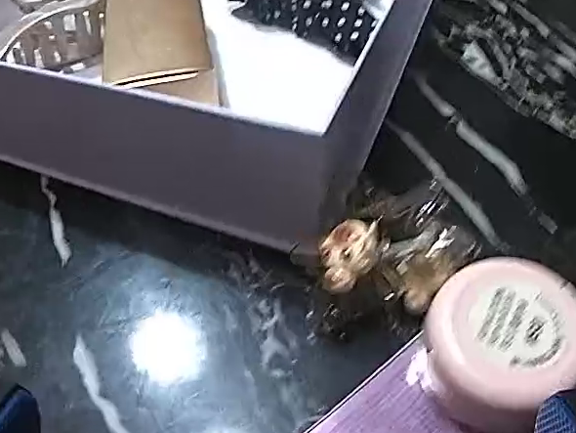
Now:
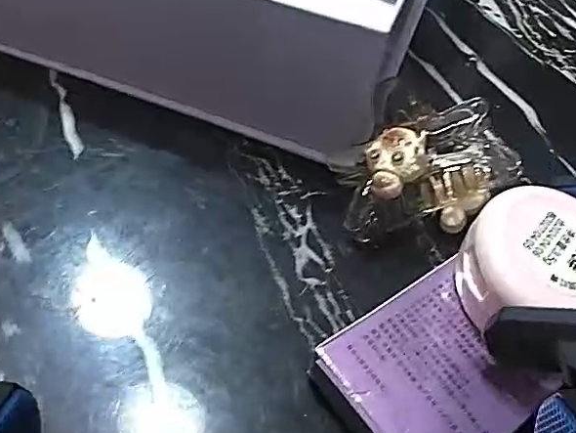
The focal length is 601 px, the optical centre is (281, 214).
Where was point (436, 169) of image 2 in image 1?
[390, 259]
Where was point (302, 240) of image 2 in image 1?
[269, 333]
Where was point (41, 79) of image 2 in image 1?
[33, 185]
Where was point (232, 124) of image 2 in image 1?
[206, 221]
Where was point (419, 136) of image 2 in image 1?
[369, 228]
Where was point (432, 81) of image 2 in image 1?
[408, 151]
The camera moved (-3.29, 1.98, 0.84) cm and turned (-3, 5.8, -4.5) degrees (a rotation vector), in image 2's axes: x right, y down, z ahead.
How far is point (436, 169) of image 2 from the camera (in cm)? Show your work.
Match in image 1: (390, 259)
Lens distortion: small
Corrected for the turn = (390, 259) rotated by (3, -5.8, 4.5) degrees = (325, 233)
Parallax in x = 325 − 436 = -111 px
Pixels from centre = 325 − 281 = 44 px
Depth = (focal length × move right − pixels from centre × move ahead) ÷ parallax = (601 × (-3.29) − 44 × 0.84) ÷ (-111) = (-1977.29 − 36.96) ÷ (-111) = -2014.25 ÷ (-111) = 18.1 cm
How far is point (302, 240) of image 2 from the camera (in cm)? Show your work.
Match in image 1: (269, 333)
Lens distortion: small
Corrected for the turn = (269, 333) rotated by (3, -5.8, 4.5) degrees = (200, 298)
Parallax in x = 200 − 302 = -102 px
Pixels from centre = 200 − 281 = -81 px
Depth = (focal length × move right − pixels from centre × move ahead) ÷ parallax = (601 × (-3.29) − (-81) × 0.84) ÷ (-102) = (-1977.29 − (-68.04)) ÷ (-102) = -1909.25 ÷ (-102) = 18.7 cm
